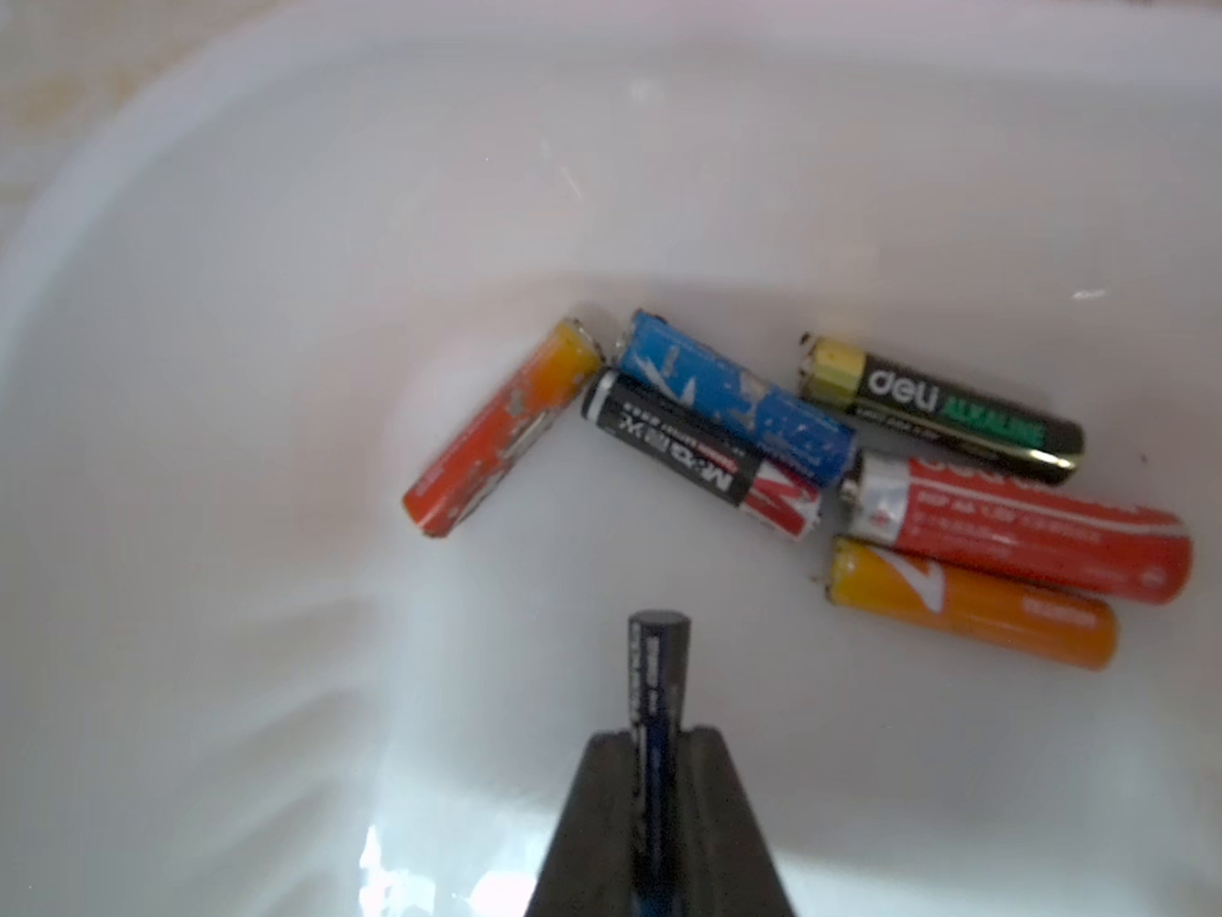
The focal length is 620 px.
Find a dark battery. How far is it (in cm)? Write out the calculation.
Location: (627, 409)
Edges: (590, 388), (818, 519)
Apparent span = √((818 − 590)² + (519 − 388)²) = 263 px
Real span ≈ 4.2 cm
Depth = focal length × real span / apparent span = 620 × 4.2 / 263 = 9.9 cm
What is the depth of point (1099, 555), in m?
0.092
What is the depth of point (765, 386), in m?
0.100
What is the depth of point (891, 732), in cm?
10.6
